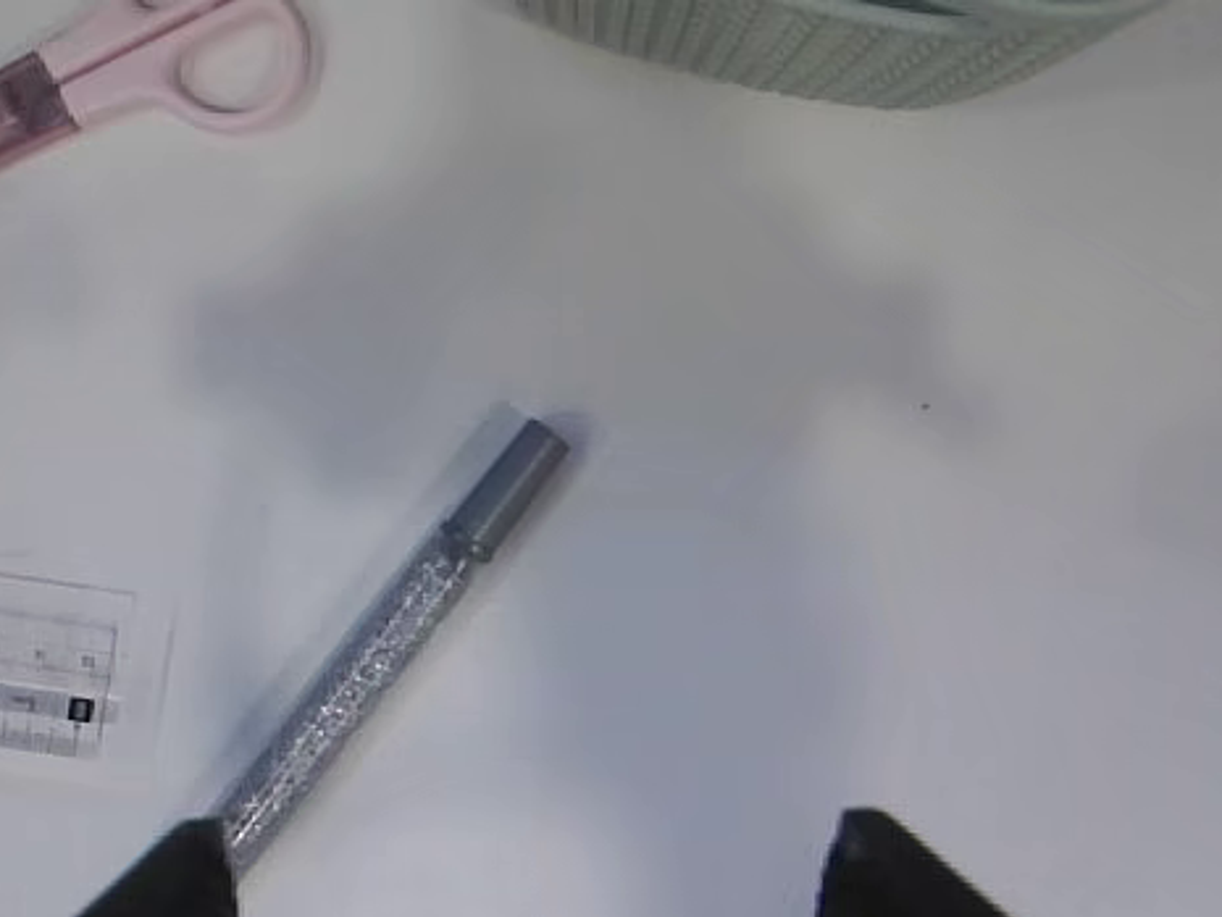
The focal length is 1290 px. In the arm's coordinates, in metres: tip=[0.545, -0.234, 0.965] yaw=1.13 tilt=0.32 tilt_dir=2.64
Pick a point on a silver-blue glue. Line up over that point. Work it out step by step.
Silver-blue glue: at (387, 634)
Where the gripper would land: (493, 616)
Offset right in the image: about -0.023 m
Offset up in the image: about -0.002 m
Image right, in the arm's axes = (cos(yaw), sin(yaw)) = (cos(1.13), sin(1.13)) = (0.427, 0.904)
Image up, in the arm's axes = (-sin(yaw), cos(yaw)) = (-0.904, 0.427)
Move = offset right * image right + offset up * image up = -0.023 * (0.427, 0.904) + (-0.002) * (-0.904, 0.427) = (-0.008, -0.022) m
Target = tip + move = (0.545, -0.234) + (-0.008, -0.022) = (0.537, -0.256) m
Length of the move = sqrt((-0.008)^2 + (-0.022)^2) = 0.023 m
Lined up before moving (within 0.02 m)? 0.023 >= 0.02, so no
